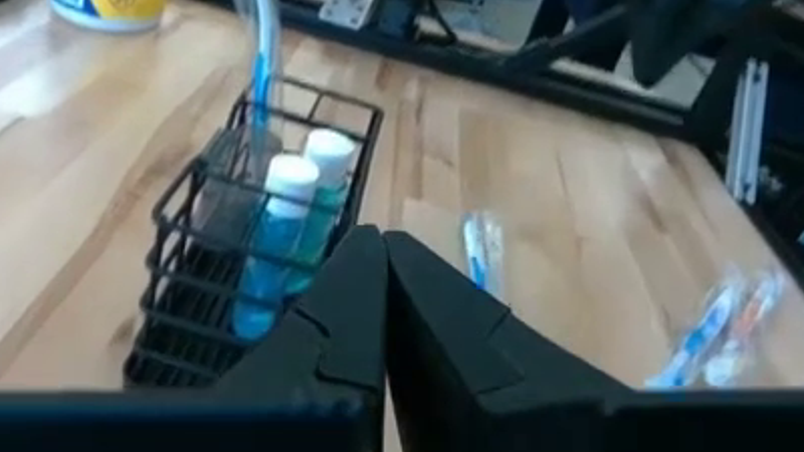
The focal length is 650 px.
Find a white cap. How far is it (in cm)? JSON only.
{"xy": [290, 169], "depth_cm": 30.0}
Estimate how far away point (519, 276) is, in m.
0.466
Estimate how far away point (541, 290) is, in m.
0.458
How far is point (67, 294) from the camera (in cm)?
35.2
